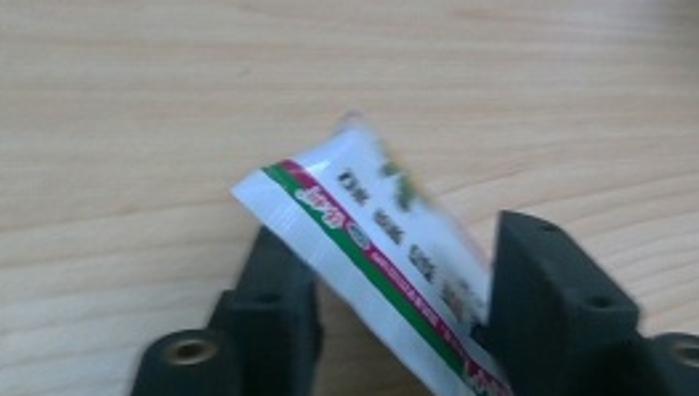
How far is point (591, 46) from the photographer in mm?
253

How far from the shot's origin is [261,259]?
8.9 cm

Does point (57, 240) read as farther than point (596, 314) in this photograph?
Yes

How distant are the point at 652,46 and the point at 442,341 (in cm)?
22.5

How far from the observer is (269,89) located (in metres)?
0.199

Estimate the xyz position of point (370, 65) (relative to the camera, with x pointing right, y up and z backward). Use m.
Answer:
(0.008, 0.049, -0.218)

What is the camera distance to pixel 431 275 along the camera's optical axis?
4.20 inches

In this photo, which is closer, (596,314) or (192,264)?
(596,314)

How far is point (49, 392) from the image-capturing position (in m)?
0.122

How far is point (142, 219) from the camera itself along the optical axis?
6.14 inches

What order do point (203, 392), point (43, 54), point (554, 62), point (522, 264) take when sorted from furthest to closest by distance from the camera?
point (554, 62)
point (43, 54)
point (522, 264)
point (203, 392)

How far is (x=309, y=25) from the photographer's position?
0.228 metres

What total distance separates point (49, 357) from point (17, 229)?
0.127ft

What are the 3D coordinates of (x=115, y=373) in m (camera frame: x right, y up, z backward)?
(-0.053, -0.040, -0.127)

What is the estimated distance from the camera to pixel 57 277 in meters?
0.141

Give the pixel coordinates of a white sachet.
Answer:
[376, 243]

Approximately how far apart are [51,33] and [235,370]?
17.8cm

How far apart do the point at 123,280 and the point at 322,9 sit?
0.141m
